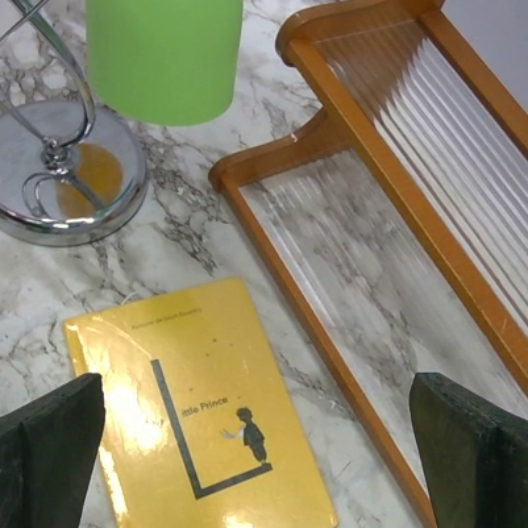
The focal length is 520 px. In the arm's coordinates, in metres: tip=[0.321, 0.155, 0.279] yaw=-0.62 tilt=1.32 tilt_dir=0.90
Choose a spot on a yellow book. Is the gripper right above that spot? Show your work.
Yellow book: at (216, 486)
Spot straight below the gripper: (193, 488)
Gap right in the picture ≈ 0.017 m
Gap up in the picture ≈ 0.002 m
Picture right, in the arm's axes = (cos(yaw), sin(yaw)) = (cos(-0.62), sin(-0.62)) = (0.814, -0.581)
Picture up, in the arm's axes = (-sin(yaw), cos(yaw)) = (0.581, 0.814)
Move = gap right × picture right + gap up × picture up = 0.017 × (0.814, -0.581) + 0.002 × (0.581, 0.814) = (0.015, -0.008) m
Goal = tip + move = (0.321, 0.155) + (0.015, -0.008) = (0.336, 0.147) m
Length of the move = √(0.015² + (-0.008)²) = 0.017 m
Lined up (within 0.02 m)? 0.017 < 0.02, so yes
